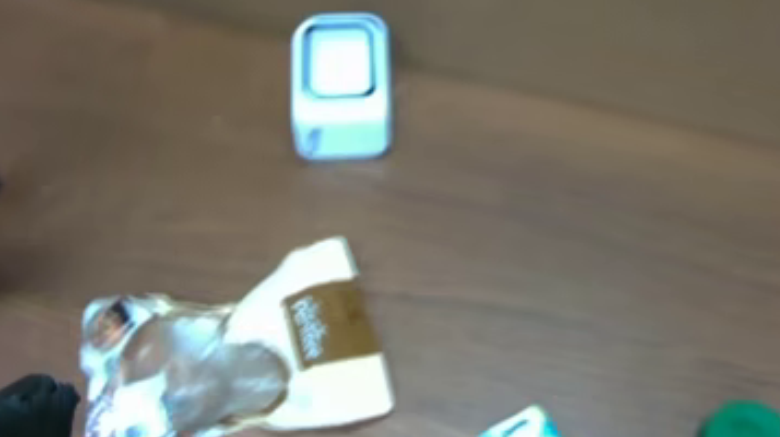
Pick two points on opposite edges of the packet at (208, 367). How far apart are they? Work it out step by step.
Actual size ≈ 21.9 cm
Endpoints: (89, 405), (368, 317)
Apparent size = √((368 − 89)² + (405 − 317)²) = 293 px
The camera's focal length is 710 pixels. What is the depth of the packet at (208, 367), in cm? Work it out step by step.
Distance from the camera = focal length × actual size / apparent size = 710 × 21.9 / 293 = 53.1 cm
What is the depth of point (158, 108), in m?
0.760
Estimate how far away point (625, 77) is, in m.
0.725
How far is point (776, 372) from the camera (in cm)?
57.8
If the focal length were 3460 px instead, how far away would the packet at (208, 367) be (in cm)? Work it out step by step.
Distance from the camera = focal length × actual size / apparent size = 3460 × 21.9 / 293 = 258.6 cm
